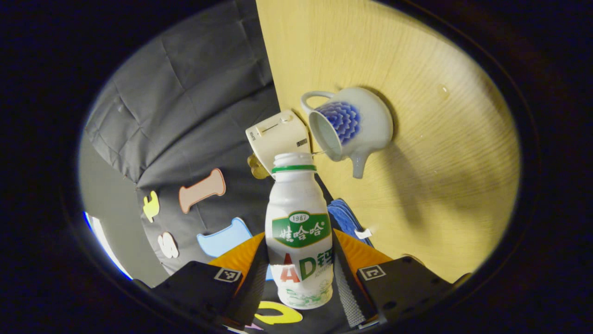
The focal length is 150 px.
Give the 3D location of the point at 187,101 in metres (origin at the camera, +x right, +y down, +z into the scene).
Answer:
(-0.459, -0.327, 0.436)

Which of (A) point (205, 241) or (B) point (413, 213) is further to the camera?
(A) point (205, 241)

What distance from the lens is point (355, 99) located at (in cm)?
10.1

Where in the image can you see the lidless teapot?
(352, 123)

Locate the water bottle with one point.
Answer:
(300, 232)

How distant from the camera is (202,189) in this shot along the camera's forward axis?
1.981 ft

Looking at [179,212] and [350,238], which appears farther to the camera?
[179,212]

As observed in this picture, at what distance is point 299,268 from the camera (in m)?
0.086

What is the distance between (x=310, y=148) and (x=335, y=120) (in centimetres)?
36.9

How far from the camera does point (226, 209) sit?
0.565 m

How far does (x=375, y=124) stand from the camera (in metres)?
0.101

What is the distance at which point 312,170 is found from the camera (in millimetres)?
112

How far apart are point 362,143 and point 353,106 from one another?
0.113ft

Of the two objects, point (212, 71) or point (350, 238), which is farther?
point (212, 71)

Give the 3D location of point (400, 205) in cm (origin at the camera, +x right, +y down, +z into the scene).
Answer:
(14.8, 5.8, 16.7)

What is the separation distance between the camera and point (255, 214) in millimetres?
553

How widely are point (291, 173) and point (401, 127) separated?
11.2 cm

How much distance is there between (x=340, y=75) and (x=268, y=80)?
57.0 centimetres

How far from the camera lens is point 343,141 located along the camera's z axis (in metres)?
0.106
